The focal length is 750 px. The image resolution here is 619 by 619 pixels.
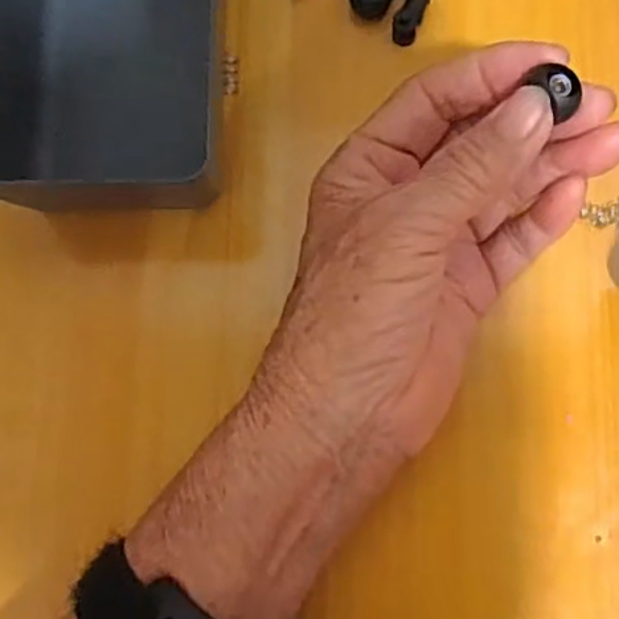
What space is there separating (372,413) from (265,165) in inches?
4.76

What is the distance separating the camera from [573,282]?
0.278 meters

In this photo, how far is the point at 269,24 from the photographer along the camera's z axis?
30.8cm

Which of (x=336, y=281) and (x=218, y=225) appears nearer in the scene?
(x=336, y=281)

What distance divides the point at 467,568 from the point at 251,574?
85 millimetres

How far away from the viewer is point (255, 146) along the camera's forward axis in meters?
0.297

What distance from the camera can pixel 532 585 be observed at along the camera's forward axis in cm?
26.1

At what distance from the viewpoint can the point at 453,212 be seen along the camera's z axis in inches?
8.53

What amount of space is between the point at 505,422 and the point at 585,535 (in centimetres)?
4.7

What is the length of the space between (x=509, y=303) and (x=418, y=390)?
0.074 m

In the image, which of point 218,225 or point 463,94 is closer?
point 463,94

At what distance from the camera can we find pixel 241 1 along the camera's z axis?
309 millimetres

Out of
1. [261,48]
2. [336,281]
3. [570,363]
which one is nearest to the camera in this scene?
[336,281]

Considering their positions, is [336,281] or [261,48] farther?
[261,48]

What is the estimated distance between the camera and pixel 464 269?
259 millimetres

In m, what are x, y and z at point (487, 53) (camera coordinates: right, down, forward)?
(0.056, -0.080, 0.230)

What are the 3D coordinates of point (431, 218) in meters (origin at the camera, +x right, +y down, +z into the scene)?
(0.035, -0.026, 0.213)

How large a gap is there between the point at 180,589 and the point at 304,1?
0.227 meters

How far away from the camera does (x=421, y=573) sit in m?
0.264

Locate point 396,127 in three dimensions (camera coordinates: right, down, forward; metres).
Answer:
(0.029, -0.060, 0.245)

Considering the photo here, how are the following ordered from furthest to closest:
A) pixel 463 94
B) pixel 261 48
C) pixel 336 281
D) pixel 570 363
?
1. pixel 261 48
2. pixel 570 363
3. pixel 463 94
4. pixel 336 281

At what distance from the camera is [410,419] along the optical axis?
8.99 inches

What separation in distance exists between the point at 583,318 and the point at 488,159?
90 mm
